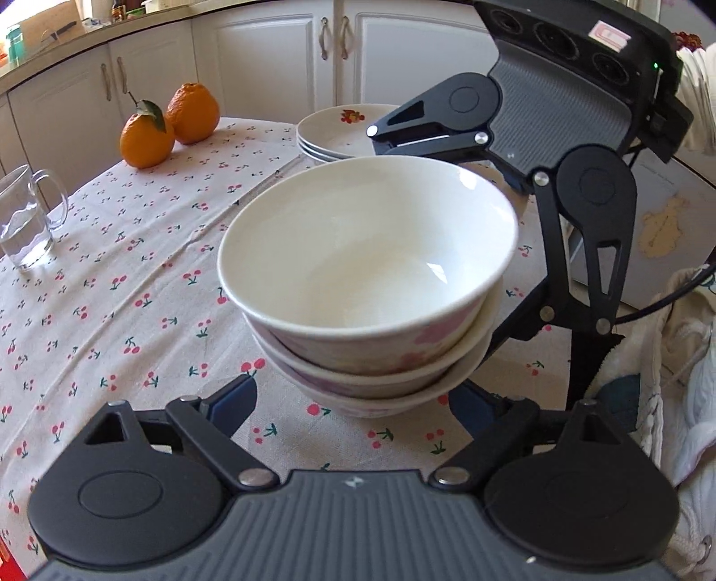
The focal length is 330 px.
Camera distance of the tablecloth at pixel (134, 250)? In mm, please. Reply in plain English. The range from the camera to the tablecloth at pixel (134, 250) is 248 mm.
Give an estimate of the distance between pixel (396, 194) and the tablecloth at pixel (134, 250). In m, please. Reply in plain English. Pixel (396, 194) and the tablecloth at pixel (134, 250) sit about 0.236 m from each other.
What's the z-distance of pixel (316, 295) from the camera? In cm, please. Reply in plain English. In this image, the depth of pixel (316, 295) is roughly 14.7 cm.
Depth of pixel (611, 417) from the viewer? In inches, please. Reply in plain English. From where the picture was taken, pixel (611, 417) is about 2.9 in away.
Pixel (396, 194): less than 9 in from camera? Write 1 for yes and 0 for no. 1
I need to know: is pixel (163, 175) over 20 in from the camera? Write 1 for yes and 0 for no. 0
